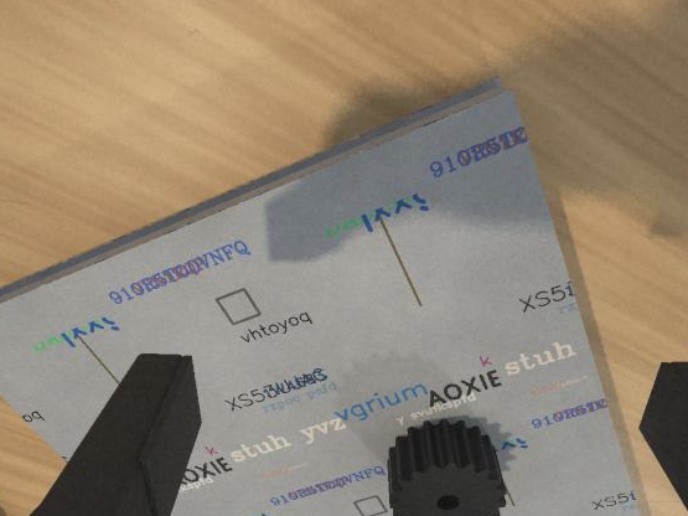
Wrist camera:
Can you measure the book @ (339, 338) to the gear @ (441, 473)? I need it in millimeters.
47 mm
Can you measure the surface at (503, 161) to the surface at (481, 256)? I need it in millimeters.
25 mm
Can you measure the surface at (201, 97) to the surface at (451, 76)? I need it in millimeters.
60 mm
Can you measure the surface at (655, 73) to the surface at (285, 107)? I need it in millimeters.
88 mm
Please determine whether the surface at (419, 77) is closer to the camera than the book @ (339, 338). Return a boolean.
true
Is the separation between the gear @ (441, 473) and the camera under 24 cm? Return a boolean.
true
